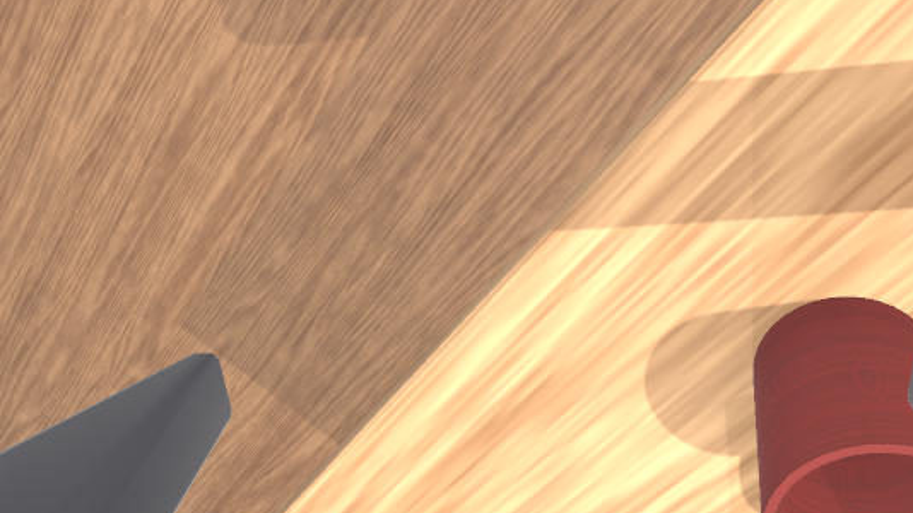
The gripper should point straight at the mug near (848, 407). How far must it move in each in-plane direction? right by 8.8 cm, down by 7.4 cm
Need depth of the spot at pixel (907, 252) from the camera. approximately 27.8 cm
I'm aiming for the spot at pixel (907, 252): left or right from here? right
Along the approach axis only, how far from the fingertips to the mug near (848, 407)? approximately 9.0 cm
